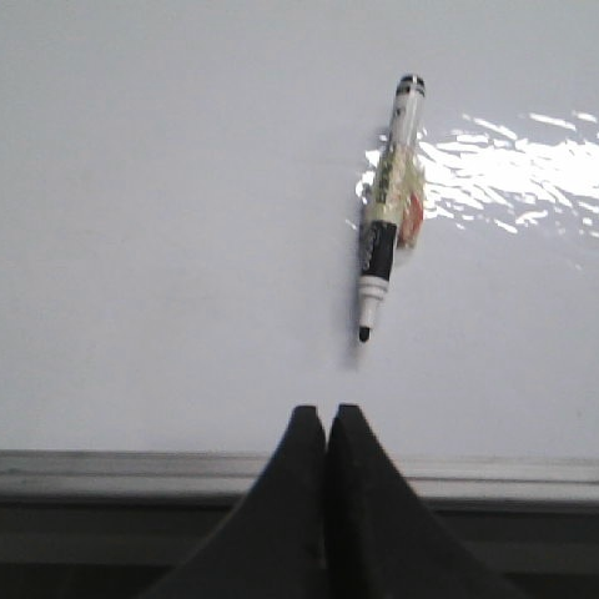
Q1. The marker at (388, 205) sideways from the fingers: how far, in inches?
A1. right 1.3

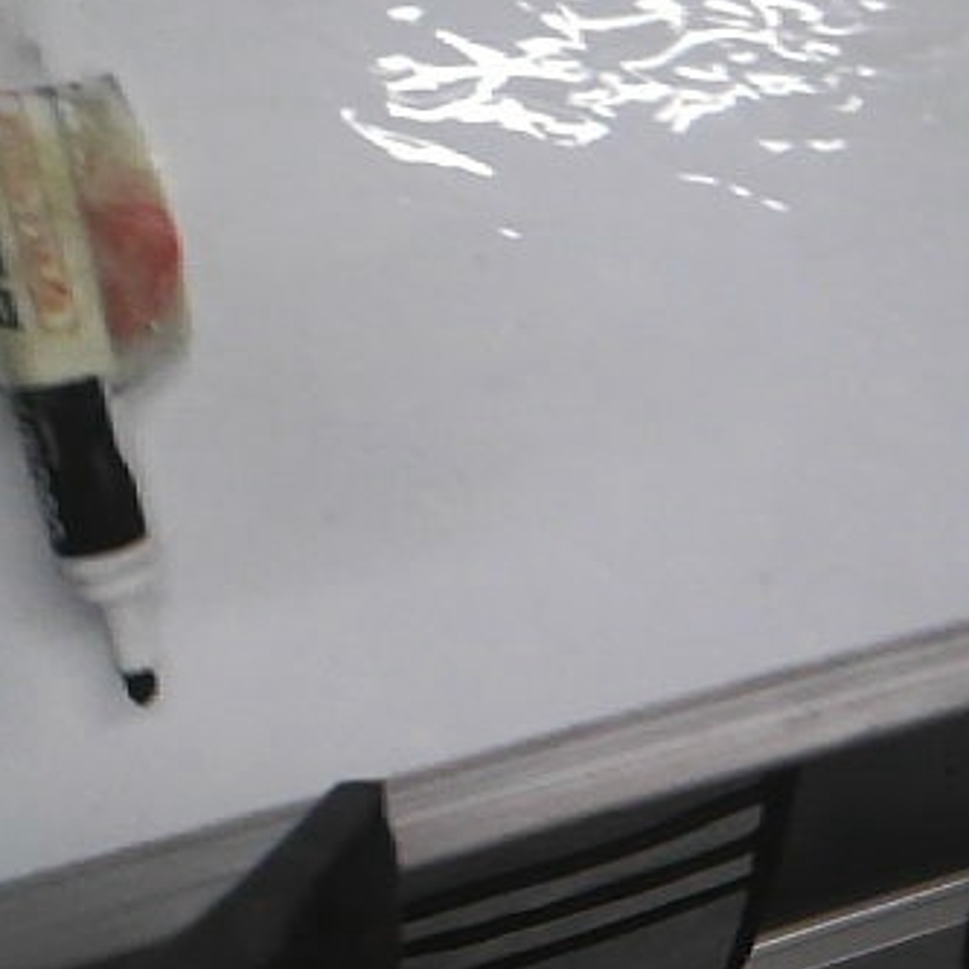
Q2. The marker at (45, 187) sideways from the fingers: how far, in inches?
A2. left 3.2

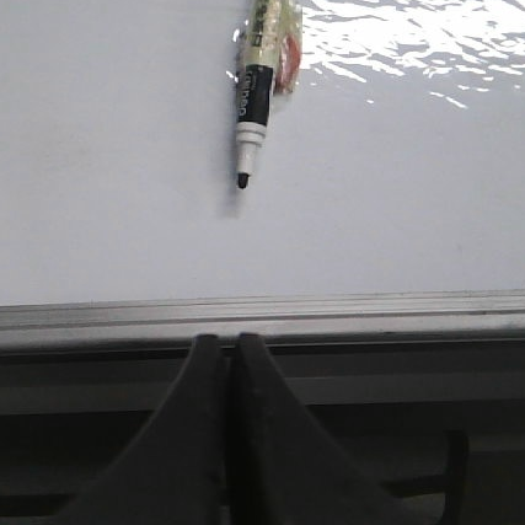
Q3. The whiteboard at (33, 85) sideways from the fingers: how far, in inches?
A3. left 3.6

